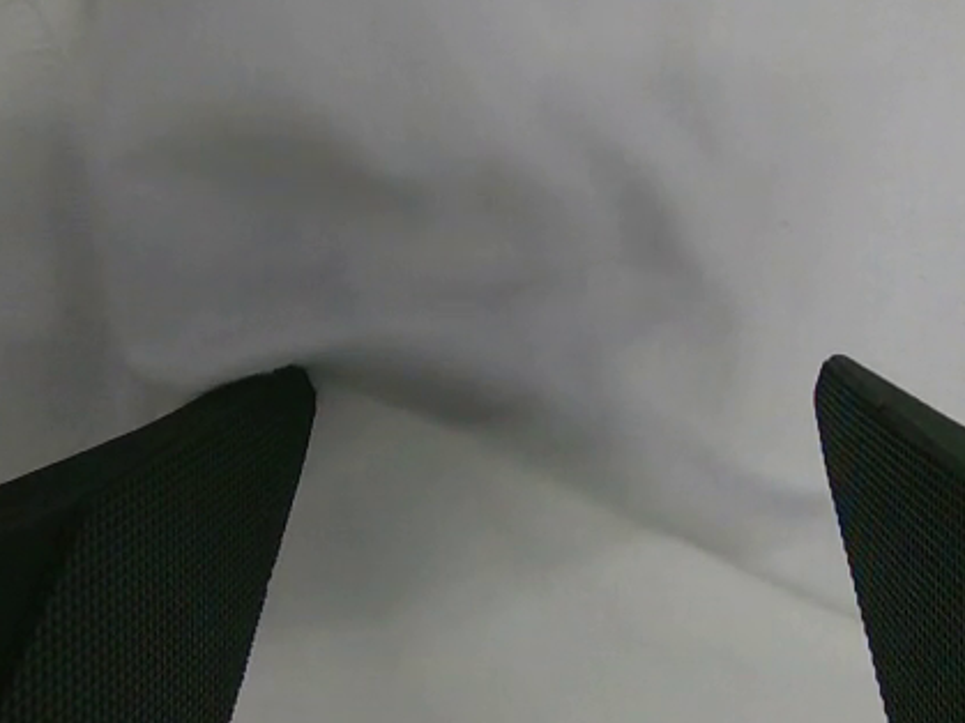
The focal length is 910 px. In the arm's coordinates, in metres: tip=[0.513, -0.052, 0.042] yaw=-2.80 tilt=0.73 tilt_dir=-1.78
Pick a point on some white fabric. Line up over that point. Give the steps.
White fabric: at (549, 67)
Going straight down, the gripper lands at: (511, 336)
Error right in the image ~ 0.008 m
Error up in the image ~ 0.048 m
Image right, in the arm's axes = (cos(yaw), sin(yaw)) = (cos(-2.80), sin(-2.80)) = (-0.942, -0.335)
Image up, in the arm's axes = (-sin(yaw), cos(yaw)) = (0.335, -0.942)
Move = error right * image right + error up * image up = 0.008 * (-0.942, -0.335) + 0.048 * (0.335, -0.942) = (0.009, -0.048) m
Target = tip + move = (0.513, -0.052) + (0.009, -0.048) = (0.522, -0.100) m
Distance to move = sqrt(0.009**2 + (-0.048)**2) = 0.049 m
Lined up before moving (within 0.02 m)? 0.049 >= 0.02, so no
